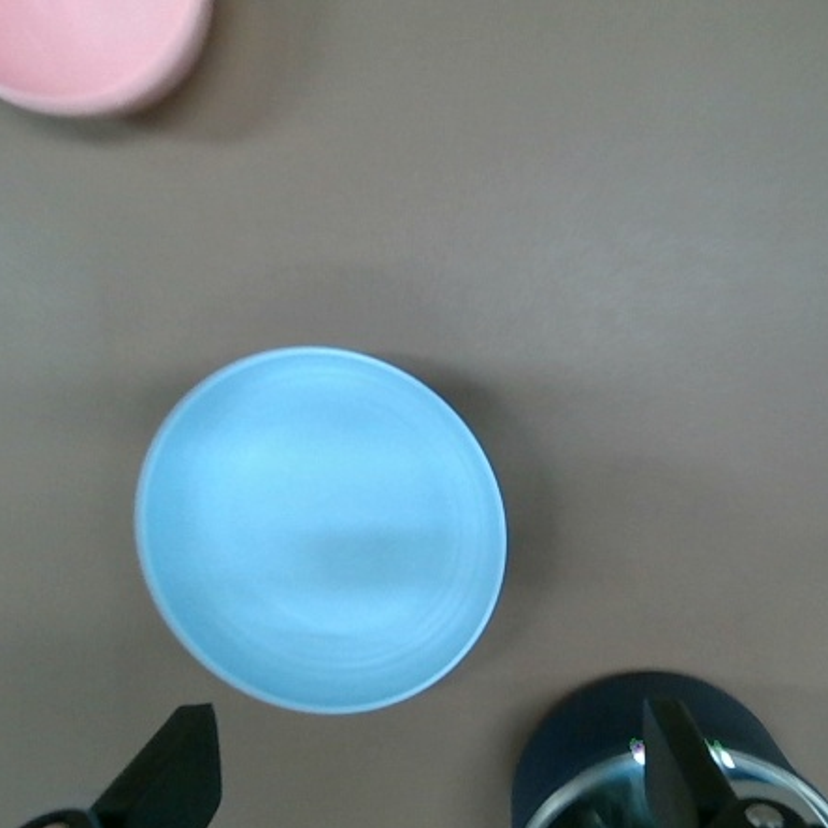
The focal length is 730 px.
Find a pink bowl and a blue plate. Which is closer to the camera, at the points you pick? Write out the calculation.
Pink bowl: at (57, 57), depth: about 35.7 cm
Blue plate: at (322, 533), depth: about 40.5 cm
Depths: 35.7 < 40.5
Closer to the camera: pink bowl
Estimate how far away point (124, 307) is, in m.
0.393
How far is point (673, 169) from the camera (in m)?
0.366
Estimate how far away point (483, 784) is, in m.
0.426
